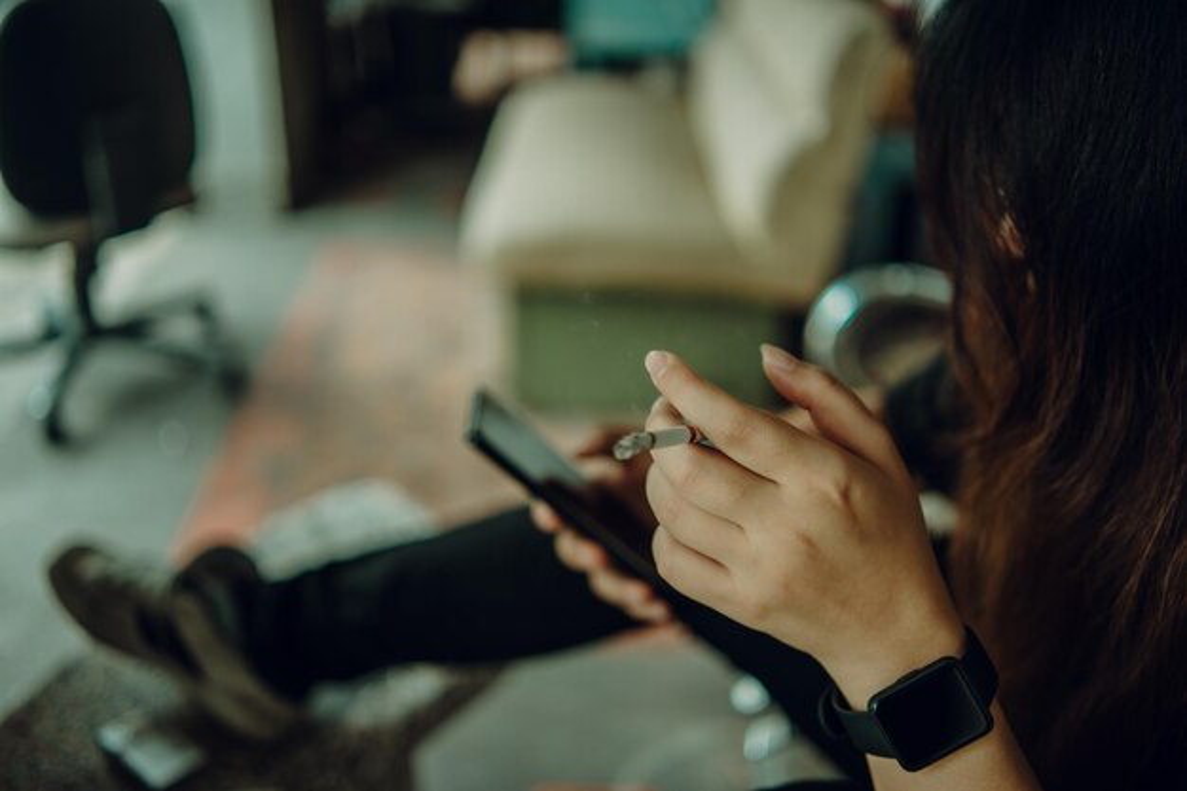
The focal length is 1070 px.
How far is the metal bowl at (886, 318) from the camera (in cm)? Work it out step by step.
Opposite edges: (803, 326), (948, 325)
True size ≈ 21.5 cm
Size in pixels = √((948 − 803)² + (326 − 325)²) = 145 px
Depth = focal length × true size ÷ size in pixels = 1070 × 21.5 ÷ 145 = 158.7 cm
